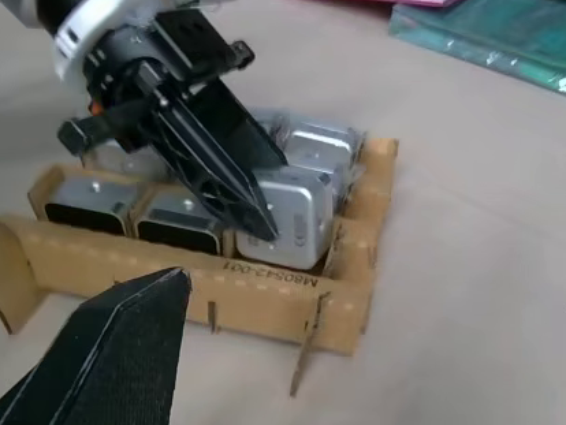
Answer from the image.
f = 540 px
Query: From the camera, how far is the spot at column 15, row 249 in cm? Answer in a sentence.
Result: That's 25 cm.
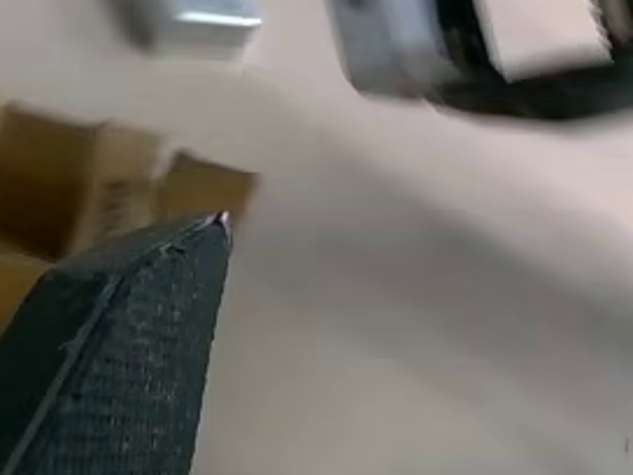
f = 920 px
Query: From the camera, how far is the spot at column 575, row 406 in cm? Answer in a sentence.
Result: That's 32 cm.
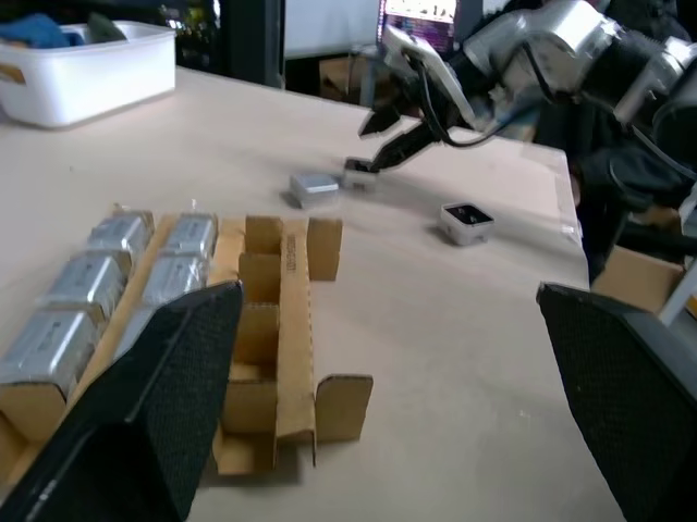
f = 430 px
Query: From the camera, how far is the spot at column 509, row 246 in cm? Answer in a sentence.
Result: That's 39 cm.
